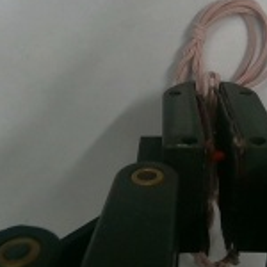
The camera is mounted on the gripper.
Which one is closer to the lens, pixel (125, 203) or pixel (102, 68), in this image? pixel (125, 203)
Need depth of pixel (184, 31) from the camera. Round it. approximately 11 centimetres
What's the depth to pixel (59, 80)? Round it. approximately 12 centimetres
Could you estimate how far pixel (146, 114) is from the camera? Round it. approximately 12 centimetres
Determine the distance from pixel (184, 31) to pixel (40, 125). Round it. approximately 5 centimetres
